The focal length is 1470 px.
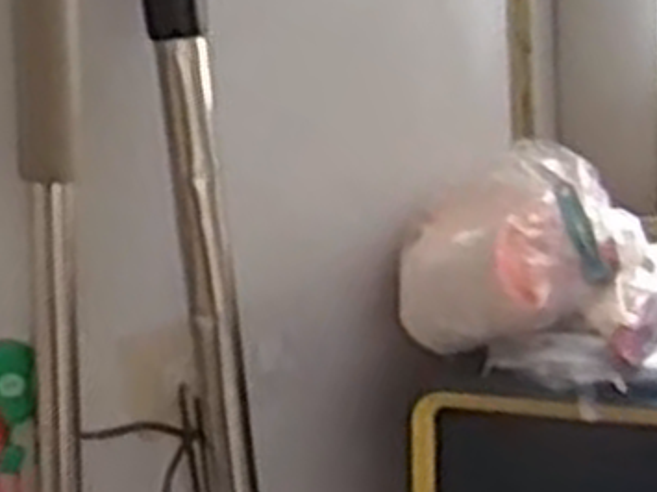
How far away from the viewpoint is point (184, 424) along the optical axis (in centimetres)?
76.2

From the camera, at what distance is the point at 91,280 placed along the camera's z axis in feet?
2.434

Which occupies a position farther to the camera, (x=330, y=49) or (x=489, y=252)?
(x=330, y=49)

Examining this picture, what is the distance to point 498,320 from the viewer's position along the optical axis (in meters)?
0.731

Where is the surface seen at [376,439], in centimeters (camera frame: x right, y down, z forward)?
(2.8, 11.4, 86.5)

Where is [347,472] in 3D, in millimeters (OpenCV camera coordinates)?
(11, 132, 854)

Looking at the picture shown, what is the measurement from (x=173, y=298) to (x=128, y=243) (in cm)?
3.6

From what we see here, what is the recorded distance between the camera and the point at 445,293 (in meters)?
0.758

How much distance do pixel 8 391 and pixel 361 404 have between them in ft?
0.733

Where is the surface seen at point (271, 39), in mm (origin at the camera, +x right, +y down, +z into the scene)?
(-29, -108, 792)

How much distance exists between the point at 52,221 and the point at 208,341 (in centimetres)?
10.1

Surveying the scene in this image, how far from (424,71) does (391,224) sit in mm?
91

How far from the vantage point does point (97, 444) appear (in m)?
0.766

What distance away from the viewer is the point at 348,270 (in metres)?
0.830

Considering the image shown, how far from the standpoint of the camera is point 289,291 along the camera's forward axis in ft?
2.650

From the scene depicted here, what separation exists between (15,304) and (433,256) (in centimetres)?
21.4

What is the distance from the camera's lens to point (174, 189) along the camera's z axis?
0.731 meters

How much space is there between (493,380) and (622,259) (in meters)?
0.091

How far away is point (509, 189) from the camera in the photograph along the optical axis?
0.803 metres
